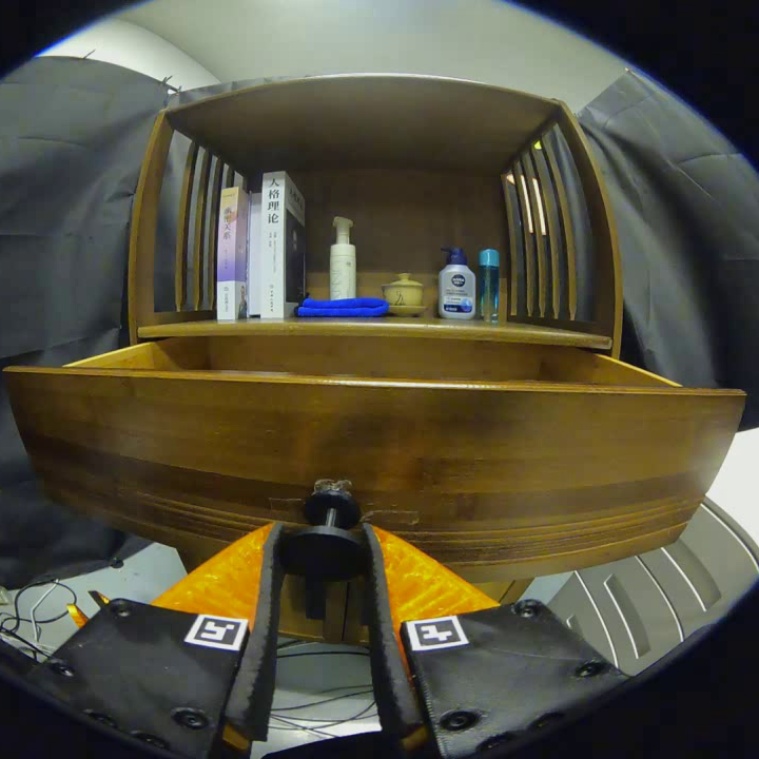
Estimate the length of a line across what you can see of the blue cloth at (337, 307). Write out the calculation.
Physical size ≈ 13.0 cm
Endpoints: (298, 307), (387, 307)
Apparent size = 387 - 298 = 89 px
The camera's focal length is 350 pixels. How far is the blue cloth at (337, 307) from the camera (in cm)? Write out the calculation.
Depth = focal length × physical size / apparent size = 350 × 13.0 / 89 = 51.1 cm
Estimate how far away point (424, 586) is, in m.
0.088
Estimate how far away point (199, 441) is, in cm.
15.2
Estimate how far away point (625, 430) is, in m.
0.122
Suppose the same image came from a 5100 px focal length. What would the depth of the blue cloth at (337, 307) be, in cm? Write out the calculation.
Depth = focal length × physical size / apparent size = 5100 × 13.0 / 89 = 744.9 cm
